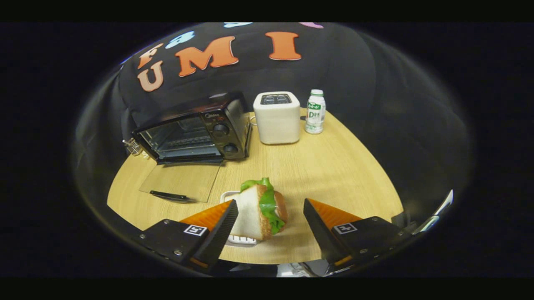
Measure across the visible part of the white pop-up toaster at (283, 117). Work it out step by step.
Actual size ≈ 11.4 cm
Endpoints: (256, 119), (300, 117)
Size in the image = sqrt((300 - 256)^2 + (119 - 117)^2) = 44 px
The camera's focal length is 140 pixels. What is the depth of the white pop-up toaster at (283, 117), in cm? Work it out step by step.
Distance from the camera = focal length * actual size / size in the image = 140 * 11.4 / 44 = 36.3 cm
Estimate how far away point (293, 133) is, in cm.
36.8
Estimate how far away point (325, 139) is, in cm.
40.2
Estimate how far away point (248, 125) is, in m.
0.441
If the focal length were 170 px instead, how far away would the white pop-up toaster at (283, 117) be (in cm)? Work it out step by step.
Distance from the camera = focal length * actual size / size in the image = 170 * 11.4 / 44 = 44.0 cm
